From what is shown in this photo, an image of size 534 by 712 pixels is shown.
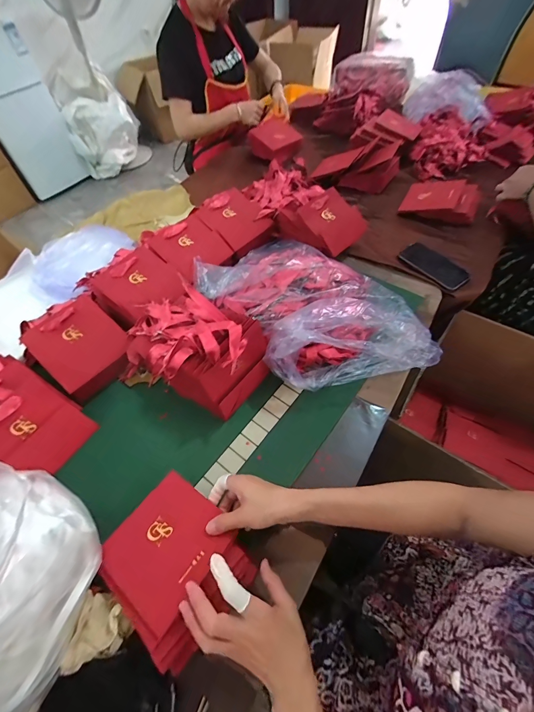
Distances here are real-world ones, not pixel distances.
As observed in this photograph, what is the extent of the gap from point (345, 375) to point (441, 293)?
310 mm

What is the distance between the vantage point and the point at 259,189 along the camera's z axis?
934 mm

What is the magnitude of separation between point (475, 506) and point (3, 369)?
2.433 feet

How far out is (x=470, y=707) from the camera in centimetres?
22.7

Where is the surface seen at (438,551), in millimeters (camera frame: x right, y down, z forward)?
(266, 303, 492)

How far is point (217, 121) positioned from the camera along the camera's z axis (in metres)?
1.09

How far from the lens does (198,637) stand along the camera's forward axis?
329mm

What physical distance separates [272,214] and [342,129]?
700 millimetres

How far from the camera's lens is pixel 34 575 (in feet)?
1.16

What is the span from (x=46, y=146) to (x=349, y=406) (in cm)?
224.5

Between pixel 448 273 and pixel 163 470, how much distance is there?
0.76m

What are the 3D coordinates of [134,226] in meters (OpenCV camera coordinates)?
(-0.390, -0.380, 0.929)

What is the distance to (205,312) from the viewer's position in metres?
0.53

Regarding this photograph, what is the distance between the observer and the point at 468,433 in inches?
32.20

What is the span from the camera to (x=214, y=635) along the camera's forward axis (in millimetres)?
329

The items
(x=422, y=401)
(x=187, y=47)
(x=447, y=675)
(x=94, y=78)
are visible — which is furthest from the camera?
(x=94, y=78)

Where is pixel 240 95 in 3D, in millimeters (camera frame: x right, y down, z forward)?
(-94, -925, 1123)

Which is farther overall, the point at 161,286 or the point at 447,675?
the point at 161,286

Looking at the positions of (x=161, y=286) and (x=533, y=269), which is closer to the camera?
(x=161, y=286)

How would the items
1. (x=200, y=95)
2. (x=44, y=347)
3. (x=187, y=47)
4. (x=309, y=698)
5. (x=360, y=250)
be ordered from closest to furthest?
1. (x=309, y=698)
2. (x=44, y=347)
3. (x=360, y=250)
4. (x=187, y=47)
5. (x=200, y=95)

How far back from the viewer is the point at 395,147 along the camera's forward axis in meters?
0.96

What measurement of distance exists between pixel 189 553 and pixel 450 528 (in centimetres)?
32.8
